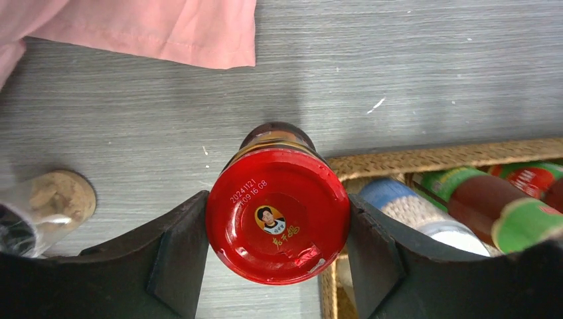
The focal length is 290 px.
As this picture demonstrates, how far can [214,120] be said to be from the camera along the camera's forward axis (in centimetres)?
30.0

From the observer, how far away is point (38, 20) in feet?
0.58

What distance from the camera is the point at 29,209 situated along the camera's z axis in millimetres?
236

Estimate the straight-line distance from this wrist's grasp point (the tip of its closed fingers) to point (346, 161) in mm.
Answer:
154

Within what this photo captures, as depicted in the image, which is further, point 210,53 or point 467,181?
point 210,53

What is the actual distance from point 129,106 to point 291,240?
24.9cm

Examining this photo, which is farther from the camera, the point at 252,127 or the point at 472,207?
the point at 252,127

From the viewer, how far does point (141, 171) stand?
31.1 centimetres

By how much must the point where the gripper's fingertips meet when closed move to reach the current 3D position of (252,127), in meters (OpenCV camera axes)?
(-0.028, -0.054, 0.153)

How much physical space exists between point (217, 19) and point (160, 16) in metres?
0.06

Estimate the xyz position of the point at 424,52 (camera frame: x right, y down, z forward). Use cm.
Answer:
(14.6, -11.0, 29.0)

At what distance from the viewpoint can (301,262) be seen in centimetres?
13.0

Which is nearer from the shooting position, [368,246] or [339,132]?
[368,246]

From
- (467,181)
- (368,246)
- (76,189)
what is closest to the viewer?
(368,246)

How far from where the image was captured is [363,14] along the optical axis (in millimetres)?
280

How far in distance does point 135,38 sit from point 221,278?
0.28m

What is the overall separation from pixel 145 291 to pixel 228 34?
0.778 ft

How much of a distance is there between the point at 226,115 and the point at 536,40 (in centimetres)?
32.6

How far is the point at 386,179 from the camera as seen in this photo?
267 mm

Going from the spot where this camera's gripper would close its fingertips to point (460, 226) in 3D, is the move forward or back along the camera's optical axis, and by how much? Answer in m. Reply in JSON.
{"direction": "forward", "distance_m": 0.029}

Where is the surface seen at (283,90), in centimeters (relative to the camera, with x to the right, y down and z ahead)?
(0.3, -7.3, 29.5)

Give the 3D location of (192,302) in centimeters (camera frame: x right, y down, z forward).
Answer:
(-3.4, 5.4, 10.9)

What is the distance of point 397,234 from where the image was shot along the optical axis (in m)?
0.09

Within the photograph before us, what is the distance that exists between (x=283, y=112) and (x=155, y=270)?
240mm

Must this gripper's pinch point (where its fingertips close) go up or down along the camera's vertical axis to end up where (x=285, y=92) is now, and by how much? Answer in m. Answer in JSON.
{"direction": "up", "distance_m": 0.088}

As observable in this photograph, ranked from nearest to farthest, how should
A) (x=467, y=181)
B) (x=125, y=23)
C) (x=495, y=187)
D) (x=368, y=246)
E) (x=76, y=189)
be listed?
(x=368, y=246), (x=495, y=187), (x=467, y=181), (x=125, y=23), (x=76, y=189)

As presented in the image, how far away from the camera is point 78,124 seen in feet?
0.97
